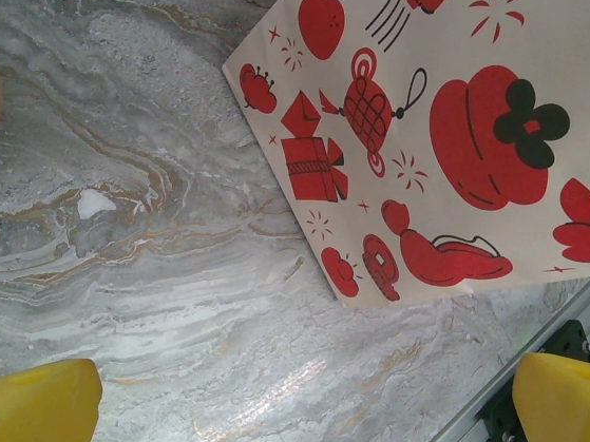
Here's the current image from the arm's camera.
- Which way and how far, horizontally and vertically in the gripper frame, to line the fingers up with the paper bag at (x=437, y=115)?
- Move the gripper 6.0 cm right and 3.6 cm up.
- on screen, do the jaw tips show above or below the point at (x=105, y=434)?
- The jaw tips appear above the point at (x=105, y=434) in the photo.
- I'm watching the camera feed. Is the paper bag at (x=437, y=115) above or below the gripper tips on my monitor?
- In the image, the paper bag at (x=437, y=115) is above the gripper tips.
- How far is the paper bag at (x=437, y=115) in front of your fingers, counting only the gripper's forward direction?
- 12.0 cm forward.
